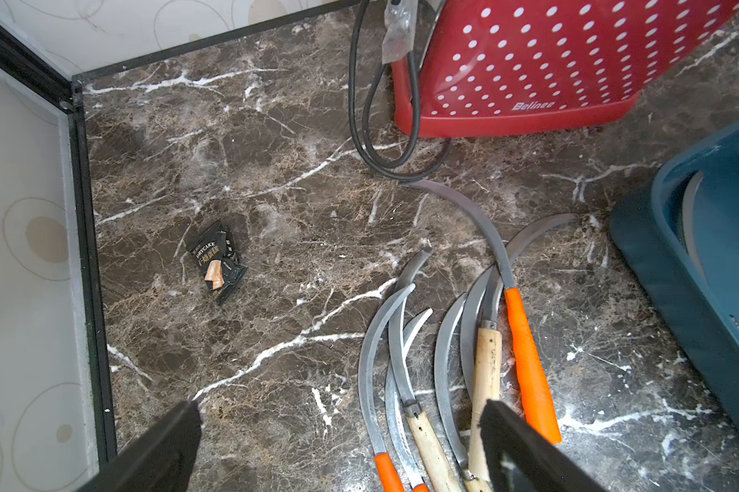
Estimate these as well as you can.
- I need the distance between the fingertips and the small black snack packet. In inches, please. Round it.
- 11 inches
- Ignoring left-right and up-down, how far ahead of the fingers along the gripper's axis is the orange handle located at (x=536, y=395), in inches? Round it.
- 5 inches
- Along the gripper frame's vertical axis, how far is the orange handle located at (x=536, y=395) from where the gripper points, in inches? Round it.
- 6 inches down
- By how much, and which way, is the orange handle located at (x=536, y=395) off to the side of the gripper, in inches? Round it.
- 8 inches right
